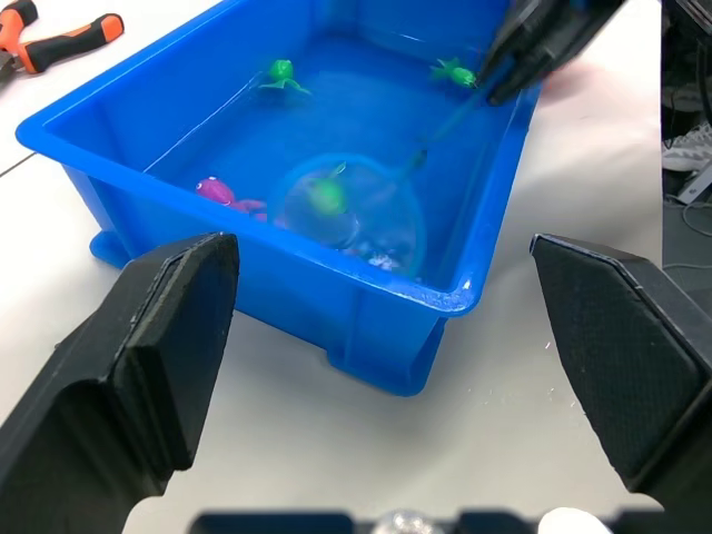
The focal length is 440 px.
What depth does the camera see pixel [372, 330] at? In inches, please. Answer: 7.0 in.
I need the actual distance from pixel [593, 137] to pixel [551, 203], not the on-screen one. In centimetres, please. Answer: 10.0 cm.
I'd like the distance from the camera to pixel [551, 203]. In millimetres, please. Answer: 285 mm.
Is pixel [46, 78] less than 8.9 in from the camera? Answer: No.
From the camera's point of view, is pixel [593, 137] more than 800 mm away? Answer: No.
